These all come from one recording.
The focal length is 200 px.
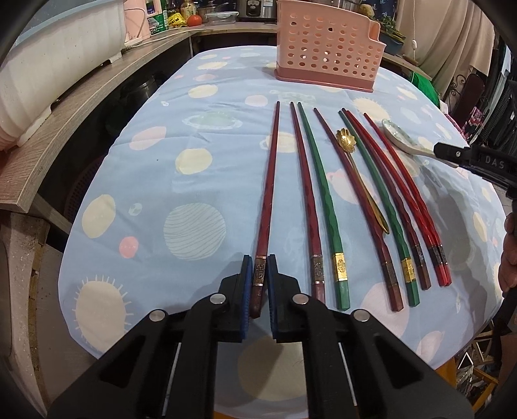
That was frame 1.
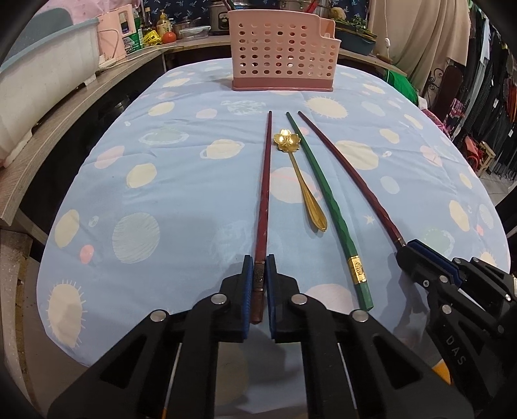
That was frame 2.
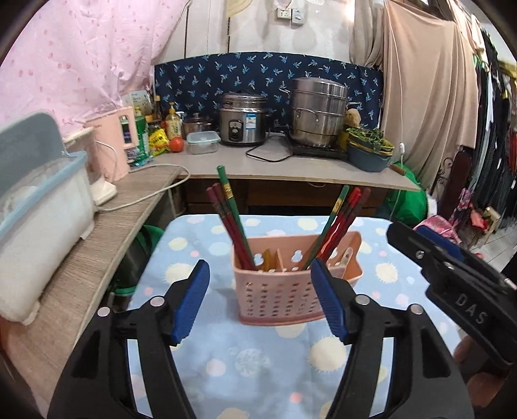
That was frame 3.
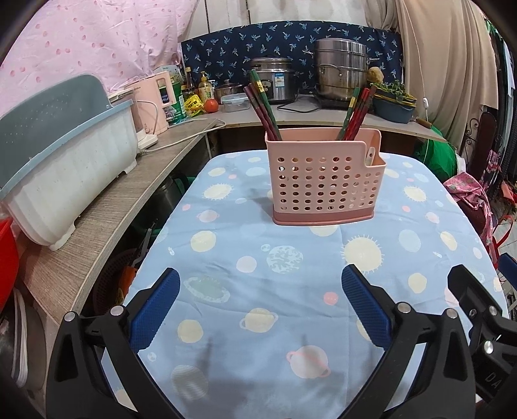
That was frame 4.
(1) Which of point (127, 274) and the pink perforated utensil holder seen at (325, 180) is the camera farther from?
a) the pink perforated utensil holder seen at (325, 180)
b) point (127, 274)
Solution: b
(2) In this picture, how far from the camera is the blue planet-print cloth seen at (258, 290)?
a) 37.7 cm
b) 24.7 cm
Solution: b
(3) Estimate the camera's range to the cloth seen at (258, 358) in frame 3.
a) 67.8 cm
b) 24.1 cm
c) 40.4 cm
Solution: b
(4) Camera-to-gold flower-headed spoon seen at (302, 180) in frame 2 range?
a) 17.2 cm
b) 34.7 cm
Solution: a
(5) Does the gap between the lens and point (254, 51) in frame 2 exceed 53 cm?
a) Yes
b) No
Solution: b
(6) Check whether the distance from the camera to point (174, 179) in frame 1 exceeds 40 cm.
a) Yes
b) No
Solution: b
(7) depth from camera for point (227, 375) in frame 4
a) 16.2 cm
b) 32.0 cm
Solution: a
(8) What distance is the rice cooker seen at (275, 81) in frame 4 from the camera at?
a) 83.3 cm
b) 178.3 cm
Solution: a
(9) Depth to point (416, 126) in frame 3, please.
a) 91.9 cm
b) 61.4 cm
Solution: a
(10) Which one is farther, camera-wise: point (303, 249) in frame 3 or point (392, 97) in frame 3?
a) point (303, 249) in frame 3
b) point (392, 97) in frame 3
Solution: b
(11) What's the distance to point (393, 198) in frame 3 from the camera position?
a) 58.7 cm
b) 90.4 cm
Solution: b
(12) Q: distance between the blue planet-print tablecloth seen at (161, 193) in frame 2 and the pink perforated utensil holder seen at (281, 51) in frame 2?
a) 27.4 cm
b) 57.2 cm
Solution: a
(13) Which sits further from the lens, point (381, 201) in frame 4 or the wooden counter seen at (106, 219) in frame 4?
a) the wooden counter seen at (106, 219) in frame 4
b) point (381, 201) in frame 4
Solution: b
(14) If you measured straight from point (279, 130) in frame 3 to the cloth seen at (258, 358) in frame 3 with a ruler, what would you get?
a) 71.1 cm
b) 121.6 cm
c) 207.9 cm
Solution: b
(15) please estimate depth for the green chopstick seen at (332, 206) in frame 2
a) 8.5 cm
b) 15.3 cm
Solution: b
